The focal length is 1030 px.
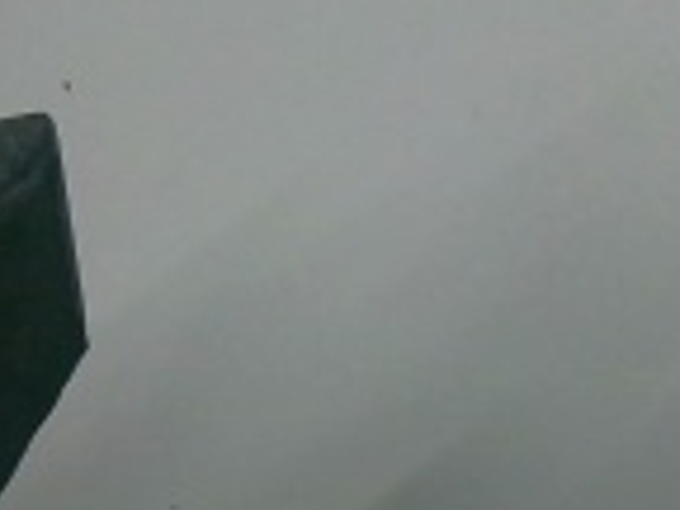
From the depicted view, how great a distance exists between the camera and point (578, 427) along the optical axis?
12.7cm

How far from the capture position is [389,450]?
13.0 centimetres

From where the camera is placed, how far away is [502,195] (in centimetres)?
14.9

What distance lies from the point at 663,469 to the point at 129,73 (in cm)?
10.8

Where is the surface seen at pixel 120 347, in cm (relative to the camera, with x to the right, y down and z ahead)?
(-3.0, 1.3, 14.7)

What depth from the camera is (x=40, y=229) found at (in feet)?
0.29

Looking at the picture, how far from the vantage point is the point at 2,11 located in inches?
7.48

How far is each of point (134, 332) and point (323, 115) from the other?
0.148 feet

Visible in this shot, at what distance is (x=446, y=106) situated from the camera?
0.526ft

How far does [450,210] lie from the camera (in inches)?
5.87

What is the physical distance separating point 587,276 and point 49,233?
7.7 cm

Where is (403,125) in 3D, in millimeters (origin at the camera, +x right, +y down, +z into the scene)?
(10, -20, 160)

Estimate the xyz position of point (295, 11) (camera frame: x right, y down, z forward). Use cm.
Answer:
(-0.7, -4.2, 17.8)

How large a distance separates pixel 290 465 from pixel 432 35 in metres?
0.08

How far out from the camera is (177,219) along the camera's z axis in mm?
158

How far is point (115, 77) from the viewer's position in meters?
0.18
